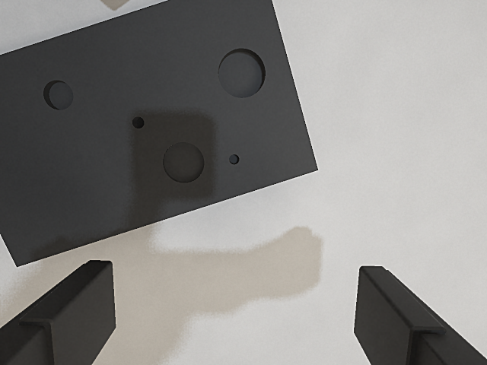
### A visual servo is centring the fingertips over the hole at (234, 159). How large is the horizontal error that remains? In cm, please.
4.1

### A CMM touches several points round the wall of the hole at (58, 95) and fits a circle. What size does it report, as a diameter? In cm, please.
1.3

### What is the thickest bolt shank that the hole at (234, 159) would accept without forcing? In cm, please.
0.5

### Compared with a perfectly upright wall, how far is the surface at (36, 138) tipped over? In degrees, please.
90

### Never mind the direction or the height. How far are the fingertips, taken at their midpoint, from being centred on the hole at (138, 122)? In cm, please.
7.3

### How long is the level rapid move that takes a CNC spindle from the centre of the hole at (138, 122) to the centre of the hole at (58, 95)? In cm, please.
3.7

